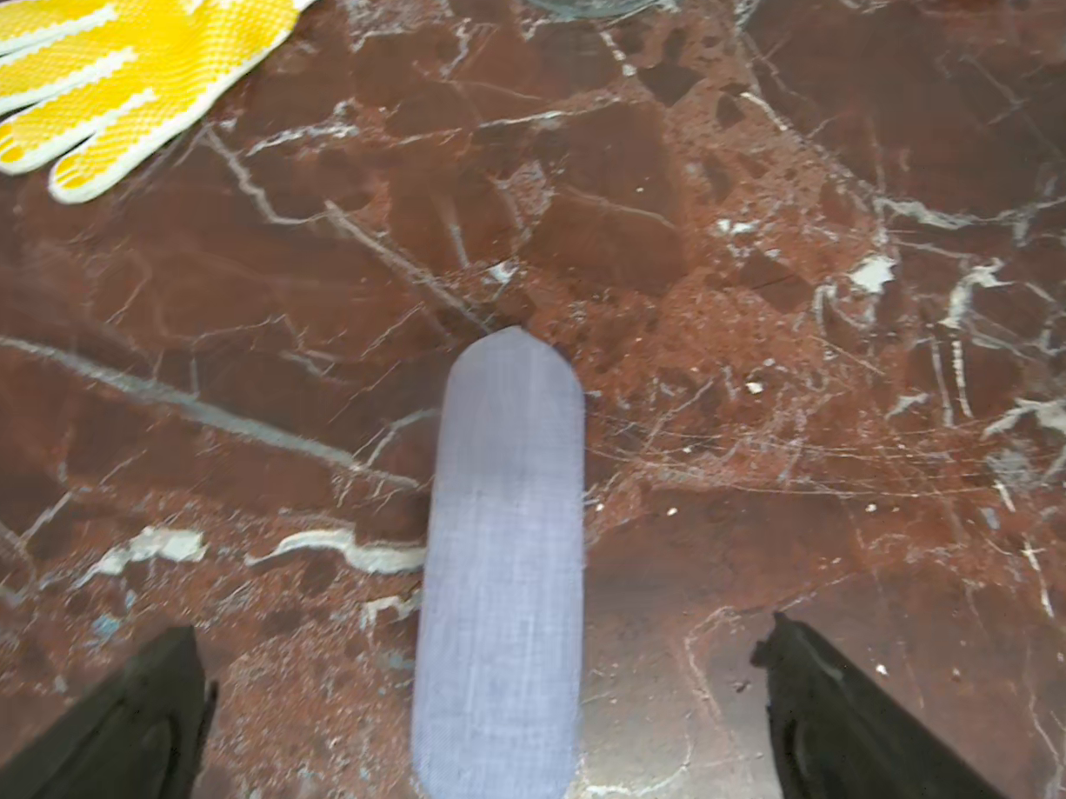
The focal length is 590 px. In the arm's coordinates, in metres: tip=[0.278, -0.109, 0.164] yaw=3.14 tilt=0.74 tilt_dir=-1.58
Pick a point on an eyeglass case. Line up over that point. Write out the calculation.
Eyeglass case: pixel (500, 573)
Going straight down, the gripper lands at: (483, 569)
Offset right in the picture ≈ 0.006 m
Offset up in the picture ≈ -0.001 m
Picture right, in the arm's axes = (cos(yaw), sin(yaw)) = (cos(3.14), sin(3.14)) = (-1.000, 0.002)
Picture up, in the arm's axes = (-sin(yaw), cos(yaw)) = (-0.002, -1.000)
Move = offset right · picture right + offset up · picture up = 0.006 · (-1.000, 0.002) + (-0.001) · (-0.002, -1.000) = (-0.006, 0.001) m
New position = tip + move = (0.278, -0.109) + (-0.006, 0.001) = (0.272, -0.108) m
Distance to move = √((-0.006)² + 0.001²) = 0.006 m
Lined up before moving (within 0.02 m)? 0.006 < 0.02, so yes
